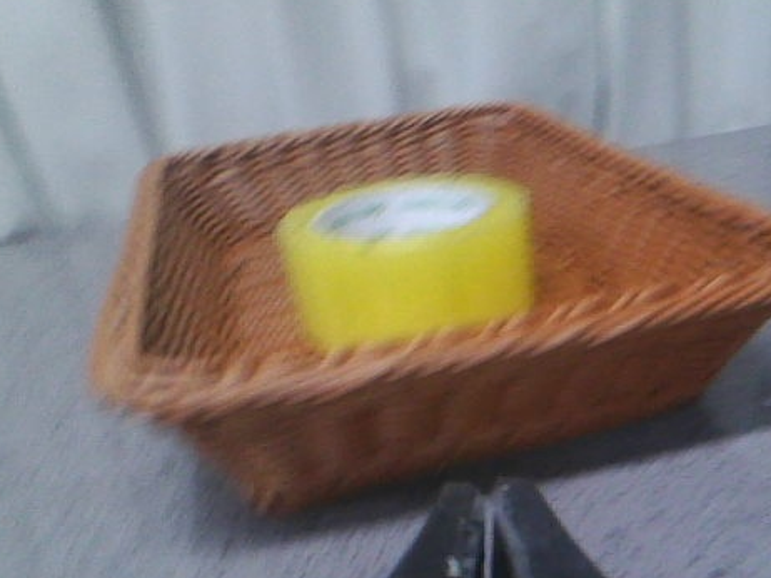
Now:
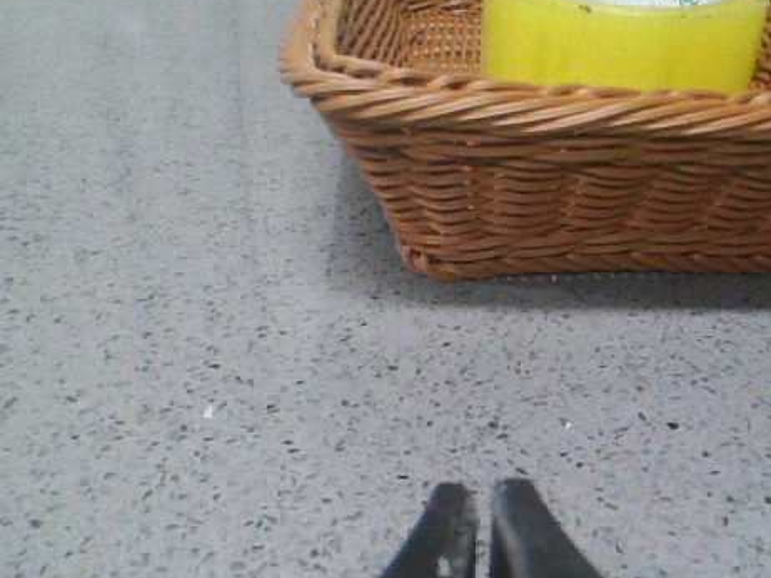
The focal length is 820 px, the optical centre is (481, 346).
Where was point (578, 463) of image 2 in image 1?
out of view
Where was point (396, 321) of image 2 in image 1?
[251, 564]
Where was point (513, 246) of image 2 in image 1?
[349, 469]
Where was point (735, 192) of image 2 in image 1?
[525, 388]
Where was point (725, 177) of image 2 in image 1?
[512, 378]
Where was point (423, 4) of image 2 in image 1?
[238, 236]
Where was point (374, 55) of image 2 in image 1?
[197, 308]
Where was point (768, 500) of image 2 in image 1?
out of view
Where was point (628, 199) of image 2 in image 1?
[438, 411]
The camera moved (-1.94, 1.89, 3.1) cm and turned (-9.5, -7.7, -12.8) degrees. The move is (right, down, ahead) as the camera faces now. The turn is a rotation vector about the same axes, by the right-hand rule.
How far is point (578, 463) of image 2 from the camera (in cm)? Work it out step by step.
Same point in image 1: out of view, so can't triangulate
Depth ≈ 19.2 cm
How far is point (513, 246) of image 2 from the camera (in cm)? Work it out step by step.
Same point in image 1: (349, 469)
Lens distortion: small
Corrected for the turn = (349, 469) rotated by (9.5, 7.7, 12.8) degrees = (452, 313)
Shift in y = 313 - 246 = 67 px
Pixels from centre = 313 - 346 = -33 px
Depth = (focal length · move down - pixels from centre · move ahead) / shift = (820 · 1.89 - (-33) · 3.1) / 67 = (1549.8 - (-102.3)) / 67 = 1652.1 / 67 = 24.7 cm
